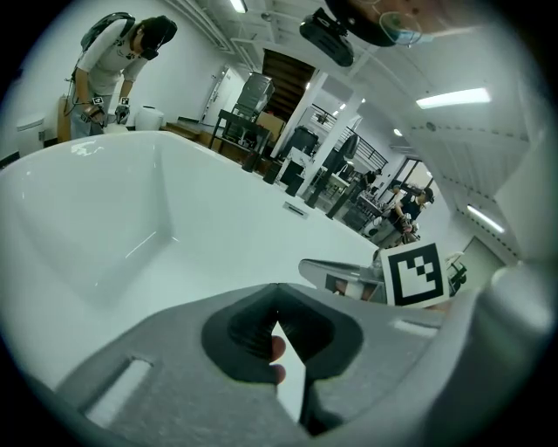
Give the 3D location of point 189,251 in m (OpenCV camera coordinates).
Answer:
(-0.438, 0.147, 0.591)

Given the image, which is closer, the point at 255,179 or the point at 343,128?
the point at 255,179

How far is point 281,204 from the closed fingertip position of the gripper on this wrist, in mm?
430

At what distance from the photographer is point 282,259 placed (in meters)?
0.603

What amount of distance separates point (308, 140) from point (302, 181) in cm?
282.8

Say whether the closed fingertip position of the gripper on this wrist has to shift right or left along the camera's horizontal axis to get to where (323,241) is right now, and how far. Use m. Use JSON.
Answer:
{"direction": "right", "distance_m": 0.196}

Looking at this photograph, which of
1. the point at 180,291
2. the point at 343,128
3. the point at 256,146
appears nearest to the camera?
the point at 180,291

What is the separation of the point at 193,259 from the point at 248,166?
1.695 ft

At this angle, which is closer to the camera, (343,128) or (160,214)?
(160,214)

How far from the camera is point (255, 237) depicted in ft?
1.884

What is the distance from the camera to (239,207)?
0.532 meters

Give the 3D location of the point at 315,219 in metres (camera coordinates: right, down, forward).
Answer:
(0.159, -0.013, 0.534)

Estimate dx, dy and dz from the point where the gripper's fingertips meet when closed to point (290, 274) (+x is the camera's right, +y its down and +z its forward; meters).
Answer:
(0.061, 0.202, 0.515)

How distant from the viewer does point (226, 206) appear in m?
0.533

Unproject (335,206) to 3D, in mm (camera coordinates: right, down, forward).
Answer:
(254, -70, 546)

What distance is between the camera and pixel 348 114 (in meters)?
2.098

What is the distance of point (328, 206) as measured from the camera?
125.39 inches

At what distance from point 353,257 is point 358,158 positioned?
9459 millimetres

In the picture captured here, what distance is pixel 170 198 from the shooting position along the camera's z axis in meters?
0.522

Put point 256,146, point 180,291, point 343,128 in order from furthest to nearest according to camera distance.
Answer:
point 256,146 > point 343,128 > point 180,291

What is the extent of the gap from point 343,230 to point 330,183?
2.689 meters

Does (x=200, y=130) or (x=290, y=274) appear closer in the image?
(x=290, y=274)

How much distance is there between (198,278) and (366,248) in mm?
828

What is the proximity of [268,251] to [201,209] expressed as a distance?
0.349 meters

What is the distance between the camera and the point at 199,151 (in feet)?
1.513

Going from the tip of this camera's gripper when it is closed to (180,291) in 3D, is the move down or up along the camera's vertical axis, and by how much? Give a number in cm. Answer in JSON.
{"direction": "down", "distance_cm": 25.5}

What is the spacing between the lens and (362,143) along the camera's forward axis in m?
6.926
